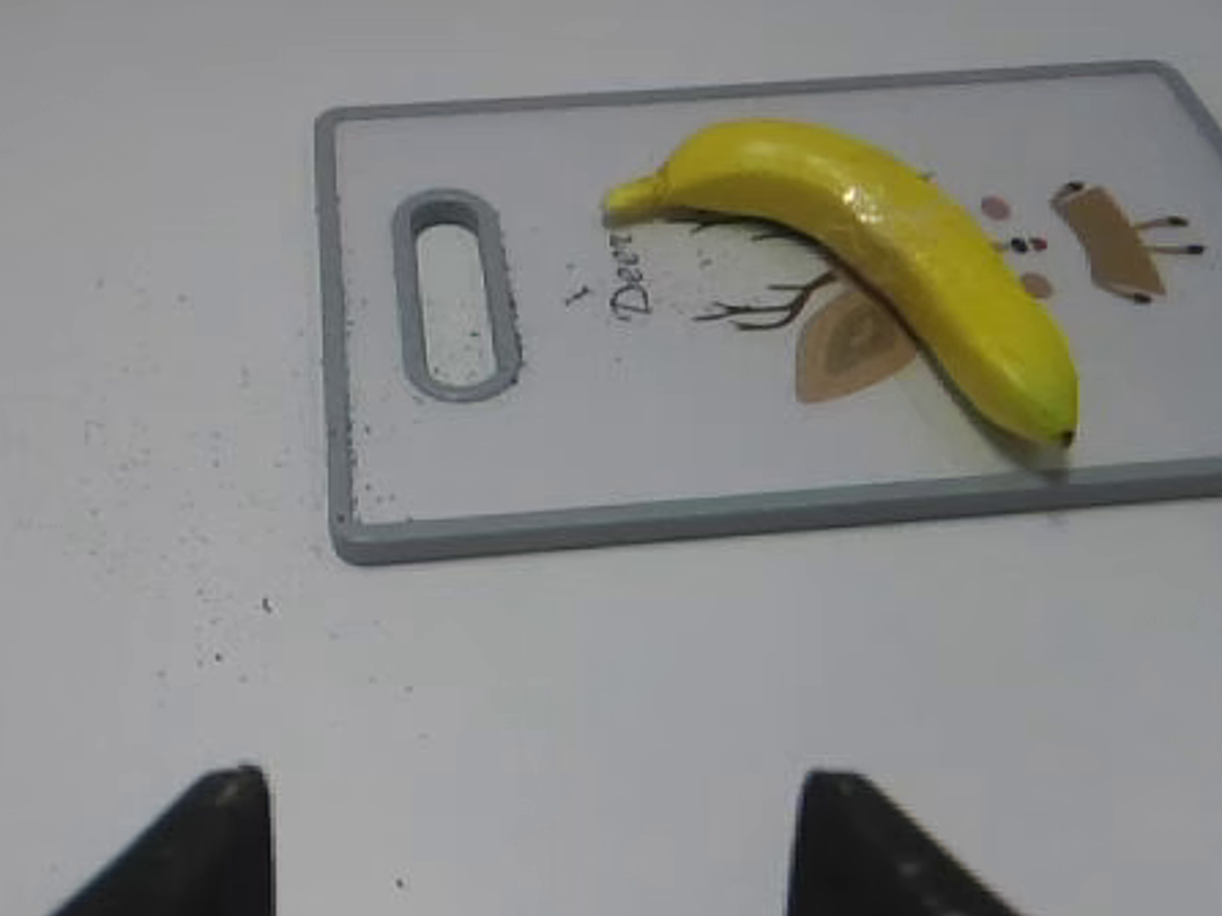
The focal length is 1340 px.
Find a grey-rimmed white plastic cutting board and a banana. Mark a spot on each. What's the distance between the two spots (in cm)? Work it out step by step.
Grey-rimmed white plastic cutting board: pixel (649, 419), depth ≈ 45.3 cm
Banana: pixel (911, 241), depth ≈ 45.8 cm
Offset in the image plane ≈ 10.8 cm
Depth offset = 45.8 − 45.3 = 0.5 cm
Distance = √(offset in the image plane² + depth offset²) = √(10.8² + 0.5²) = 10.8 cm
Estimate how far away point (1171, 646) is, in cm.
39.4
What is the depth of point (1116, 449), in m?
0.439
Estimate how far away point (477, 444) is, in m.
0.450
